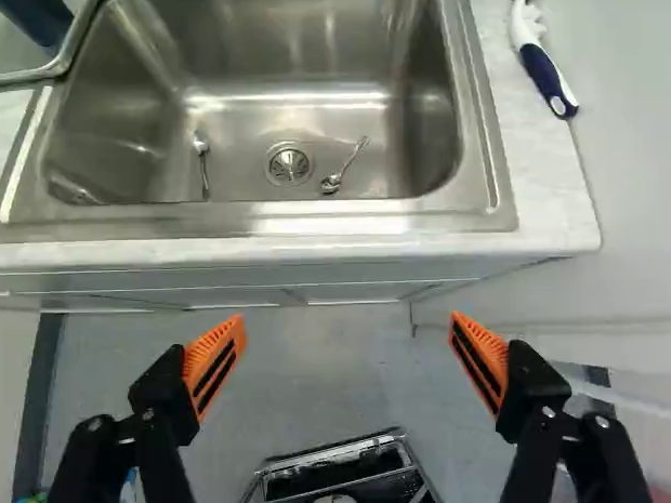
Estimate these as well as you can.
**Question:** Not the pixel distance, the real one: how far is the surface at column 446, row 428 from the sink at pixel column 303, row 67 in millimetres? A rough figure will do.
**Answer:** 1275 mm.

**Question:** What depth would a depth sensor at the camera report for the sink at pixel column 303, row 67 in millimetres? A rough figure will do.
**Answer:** 560 mm.

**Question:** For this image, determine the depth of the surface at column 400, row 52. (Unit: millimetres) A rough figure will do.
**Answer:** 521 mm.

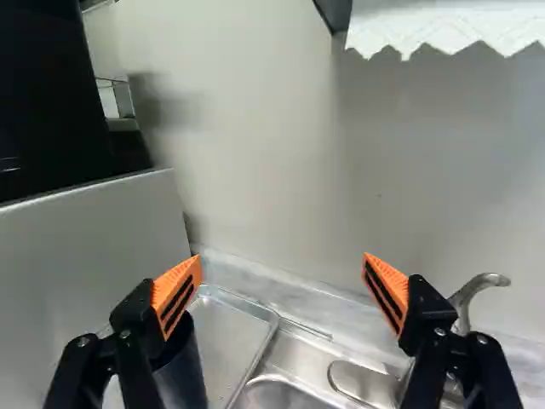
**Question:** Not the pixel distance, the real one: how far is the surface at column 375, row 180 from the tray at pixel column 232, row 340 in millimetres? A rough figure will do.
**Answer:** 409 mm.

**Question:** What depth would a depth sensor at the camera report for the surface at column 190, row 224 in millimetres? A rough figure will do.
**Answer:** 549 mm.

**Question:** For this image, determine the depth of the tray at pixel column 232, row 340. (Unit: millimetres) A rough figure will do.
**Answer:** 414 mm.

